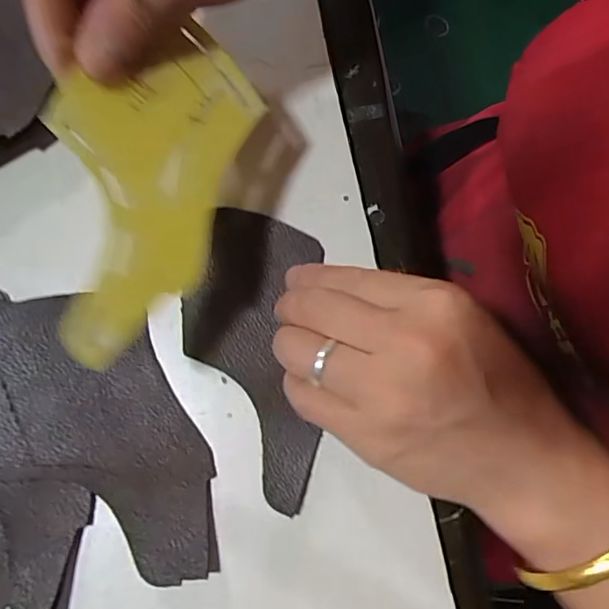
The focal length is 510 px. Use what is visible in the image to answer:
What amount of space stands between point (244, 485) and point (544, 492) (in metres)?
0.13

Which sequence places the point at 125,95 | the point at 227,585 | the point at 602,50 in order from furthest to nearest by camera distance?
the point at 227,585, the point at 125,95, the point at 602,50

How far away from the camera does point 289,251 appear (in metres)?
0.26

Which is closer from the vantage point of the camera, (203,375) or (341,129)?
(203,375)

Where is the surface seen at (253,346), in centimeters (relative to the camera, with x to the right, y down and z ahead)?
(-2.6, 2.1, 25.7)

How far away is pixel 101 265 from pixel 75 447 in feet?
0.32

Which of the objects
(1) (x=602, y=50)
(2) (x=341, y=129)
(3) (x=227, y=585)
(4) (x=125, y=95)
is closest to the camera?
(1) (x=602, y=50)

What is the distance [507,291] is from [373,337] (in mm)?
163

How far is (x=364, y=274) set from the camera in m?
0.22

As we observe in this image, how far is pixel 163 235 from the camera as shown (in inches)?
8.12

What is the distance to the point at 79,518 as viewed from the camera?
0.24 metres

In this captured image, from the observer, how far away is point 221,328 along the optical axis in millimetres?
256

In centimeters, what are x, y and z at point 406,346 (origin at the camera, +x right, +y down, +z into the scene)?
(3.8, 1.5, 18.7)

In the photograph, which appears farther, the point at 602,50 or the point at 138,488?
the point at 138,488

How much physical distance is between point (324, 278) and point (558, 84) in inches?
4.71

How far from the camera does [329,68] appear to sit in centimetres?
28.3

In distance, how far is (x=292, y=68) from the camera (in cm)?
28.4

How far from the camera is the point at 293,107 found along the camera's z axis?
28.1cm

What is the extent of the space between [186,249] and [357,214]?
100 mm

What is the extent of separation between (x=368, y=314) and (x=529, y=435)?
2.97 inches

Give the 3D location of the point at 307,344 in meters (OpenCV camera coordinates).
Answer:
(0.001, 0.016, 0.204)

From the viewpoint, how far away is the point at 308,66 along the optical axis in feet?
0.93

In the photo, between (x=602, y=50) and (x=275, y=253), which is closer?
(x=602, y=50)
